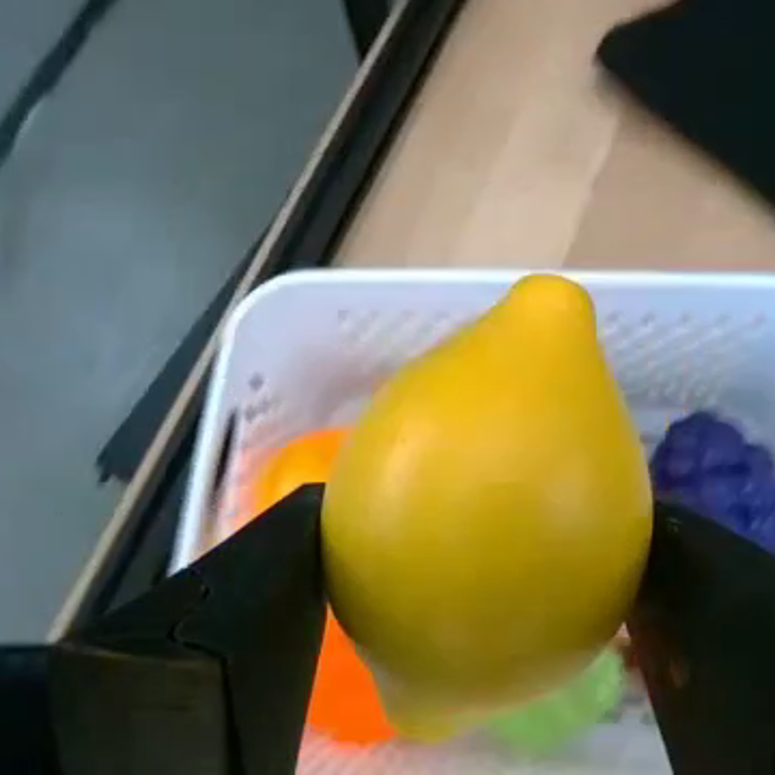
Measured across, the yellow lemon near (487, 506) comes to 1.6 inches.
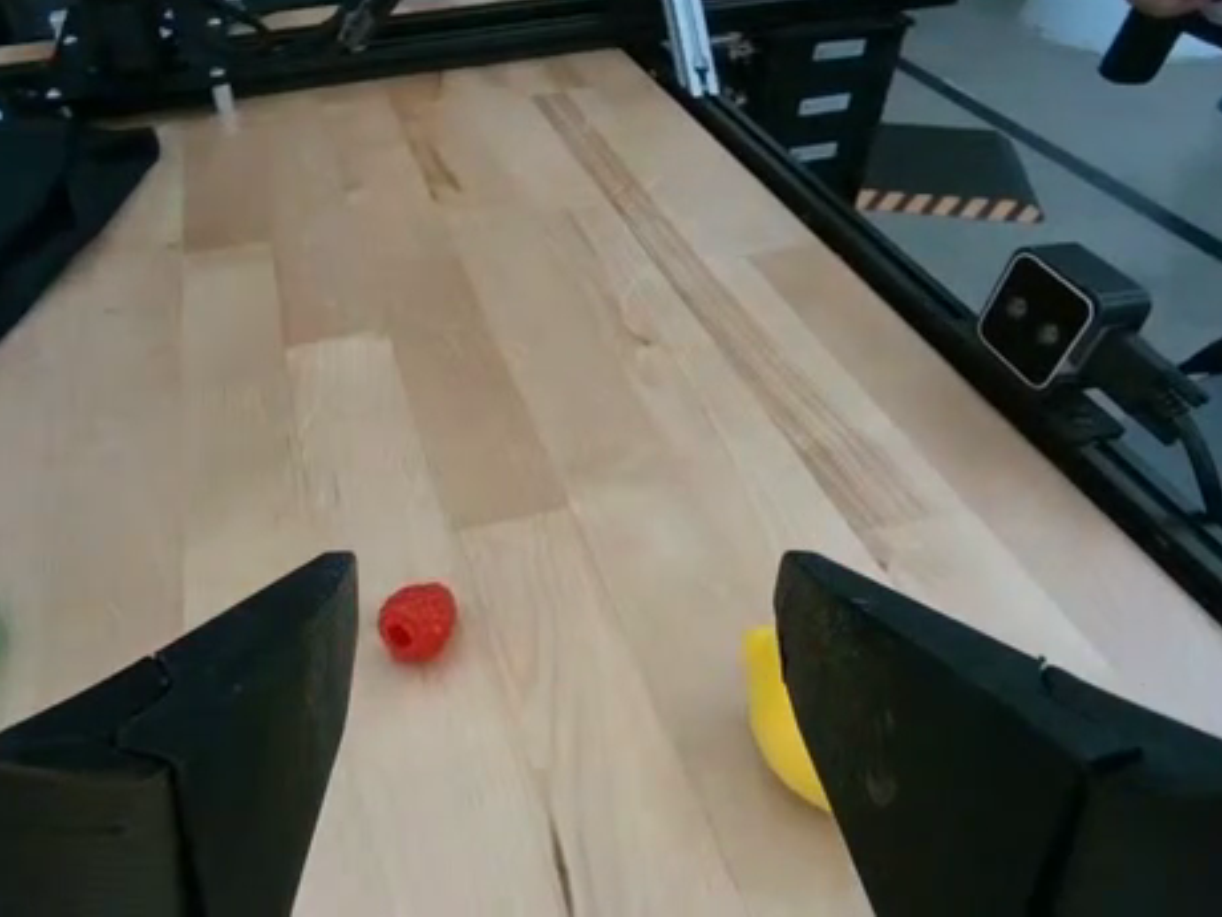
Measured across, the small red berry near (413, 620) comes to 0.9 inches.
